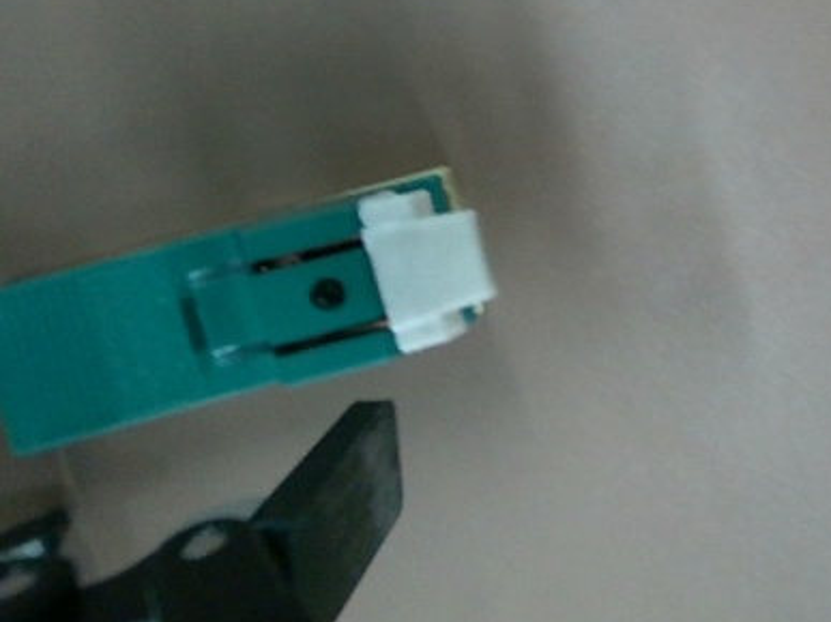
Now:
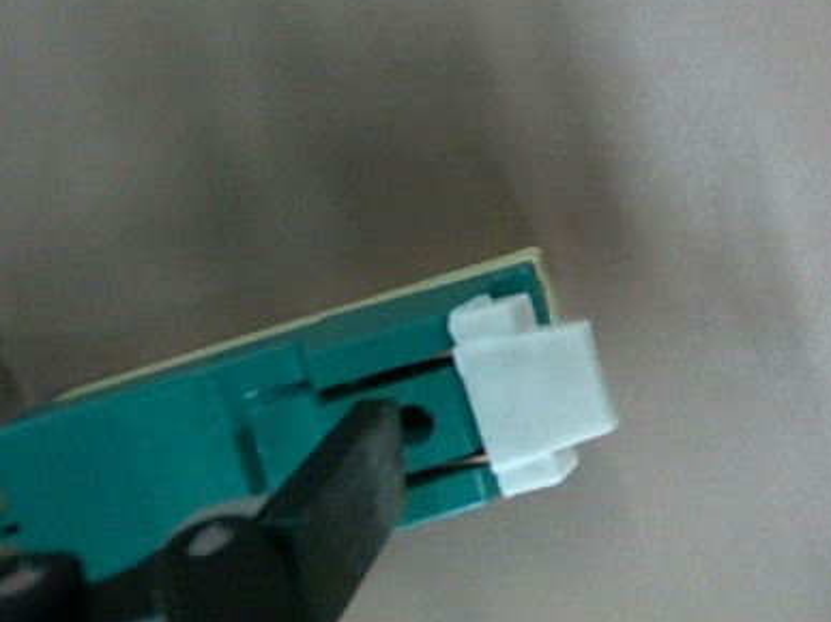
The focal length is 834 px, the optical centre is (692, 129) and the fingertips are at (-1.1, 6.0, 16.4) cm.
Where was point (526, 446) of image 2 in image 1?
[419, 309]
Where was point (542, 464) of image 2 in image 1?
[432, 325]
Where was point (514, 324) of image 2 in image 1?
[413, 212]
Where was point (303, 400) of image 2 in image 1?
[239, 275]
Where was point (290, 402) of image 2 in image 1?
[228, 277]
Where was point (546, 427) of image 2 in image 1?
[436, 294]
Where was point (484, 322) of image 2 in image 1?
[388, 210]
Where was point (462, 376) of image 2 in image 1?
[368, 253]
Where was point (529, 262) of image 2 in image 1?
[437, 176]
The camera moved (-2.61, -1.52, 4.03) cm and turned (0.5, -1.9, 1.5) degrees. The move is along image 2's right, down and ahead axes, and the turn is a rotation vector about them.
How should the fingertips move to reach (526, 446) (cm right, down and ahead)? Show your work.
Same point in image 1: (419, 309)
Lens distortion: small
Corrected for the turn = (419, 309) rotated by (-0.5, 1.9, -1.5) degrees = (454, 321)
Shift in y = 321 - 446 = -125 px
Pixels from centre = 321 - 129 = 192 px
Depth = (focal length * move down - pixels from centre * move ahead) / shift = (834 * (-1.52) - 192 * 4.03) / (-125) = (-1267.68 - 773.76) / (-125) = -2041.44 / (-125) = 16.3 cm
Right of the camera = (x - centre x) * depth / focal length = (526 - 692) * 16.3 / 834 = -3.2 cm
Down from the camera = (y - centre y) * depth / focal length = (446 - 129) * 16.3 / 834 = 6.2 cm
From the fingertips = (right, down, depth) - fingertips = (-3.2, 6.2, 16.3) - (-1.1, 6.0, 16.4) = (-2.1, 0.2, -0.1) cm
If I closed now, would that point be between the fingertips? maybe
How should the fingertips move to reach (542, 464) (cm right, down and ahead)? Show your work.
Same point in image 1: (432, 325)
Lens distortion: small
Corrected for the turn = (432, 325) rotated by (-0.5, 1.9, -1.5) degrees = (467, 337)
Shift in y = 337 - 464 = -127 px
Pixels from centre = 337 - 129 = 208 px
Depth = (focal length * move down - pixels from centre * move ahead) / shift = (834 * (-1.52) - 208 * 4.03) / (-127) = (-1267.68 - 838.24) / (-127) = -2105.92 / (-127) = 16.6 cm
Right of the camera = (x - centre x) * depth / focal length = (542 - 692) * 16.6 / 834 = -3.0 cm
Down from the camera = (y - centre y) * depth / focal length = (464 - 129) * 16.6 / 834 = 6.7 cm
From the fingertips = (right, down, depth) - fingertips = (-3.0, 6.7, 16.6) - (-1.1, 6.0, 16.4) = (-1.9, 0.7, 0.2) cm
If I closed now, would that point be between the fingertips? yes
